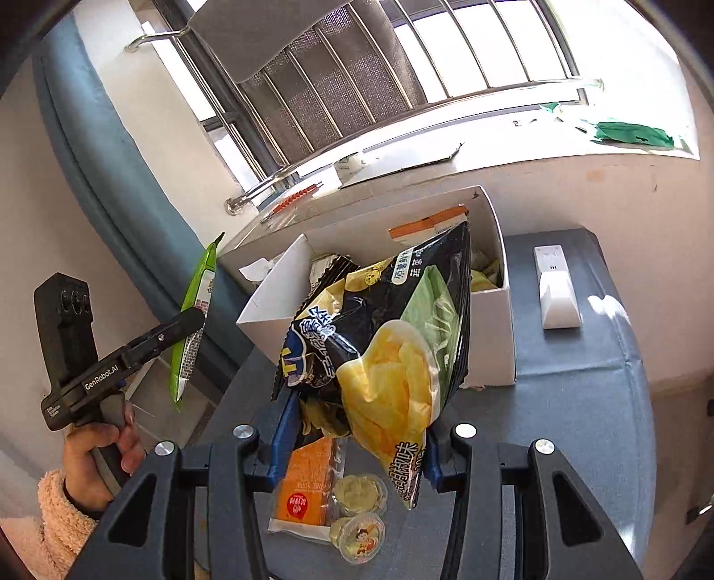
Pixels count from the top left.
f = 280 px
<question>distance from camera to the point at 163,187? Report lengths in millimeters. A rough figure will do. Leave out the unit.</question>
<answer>606</answer>
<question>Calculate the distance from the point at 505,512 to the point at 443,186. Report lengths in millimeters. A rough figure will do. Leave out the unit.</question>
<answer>414</answer>
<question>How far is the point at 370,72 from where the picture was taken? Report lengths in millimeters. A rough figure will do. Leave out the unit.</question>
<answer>587</answer>
